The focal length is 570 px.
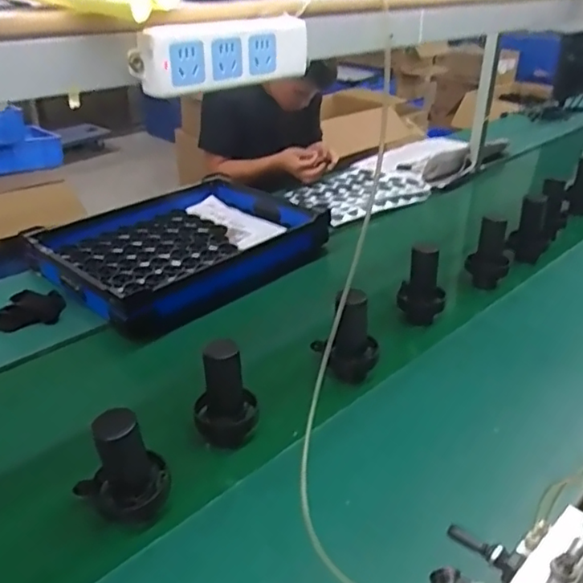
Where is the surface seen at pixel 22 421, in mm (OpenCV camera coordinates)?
(-486, 234, 1023)

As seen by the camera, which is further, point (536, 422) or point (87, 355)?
point (87, 355)

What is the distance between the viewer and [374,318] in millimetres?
1173

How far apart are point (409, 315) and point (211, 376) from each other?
1.707 feet

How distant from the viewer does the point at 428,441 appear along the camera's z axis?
86.2cm

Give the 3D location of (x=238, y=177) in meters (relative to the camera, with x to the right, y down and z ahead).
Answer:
(-0.177, -0.386, 1.912)

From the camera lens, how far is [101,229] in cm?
148.1

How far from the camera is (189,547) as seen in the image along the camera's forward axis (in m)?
0.710

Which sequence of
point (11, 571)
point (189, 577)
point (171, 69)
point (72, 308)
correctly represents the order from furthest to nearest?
point (72, 308)
point (11, 571)
point (189, 577)
point (171, 69)

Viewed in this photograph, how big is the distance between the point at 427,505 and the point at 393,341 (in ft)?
1.385

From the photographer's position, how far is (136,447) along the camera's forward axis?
77.2cm

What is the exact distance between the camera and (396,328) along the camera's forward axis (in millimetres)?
1177

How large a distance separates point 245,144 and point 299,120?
0.714ft

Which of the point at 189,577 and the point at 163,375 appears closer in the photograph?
the point at 189,577

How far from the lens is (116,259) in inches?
54.53

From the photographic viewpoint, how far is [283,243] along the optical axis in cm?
137.3

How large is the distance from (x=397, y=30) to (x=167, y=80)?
34.7cm

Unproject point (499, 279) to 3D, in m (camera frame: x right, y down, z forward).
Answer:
(0.479, -0.029, 1.307)

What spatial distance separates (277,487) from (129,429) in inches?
8.63

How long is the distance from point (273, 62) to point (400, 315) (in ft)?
2.468

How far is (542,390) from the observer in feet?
3.336

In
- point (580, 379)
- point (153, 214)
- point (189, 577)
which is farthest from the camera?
point (153, 214)

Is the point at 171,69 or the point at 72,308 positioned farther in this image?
the point at 72,308
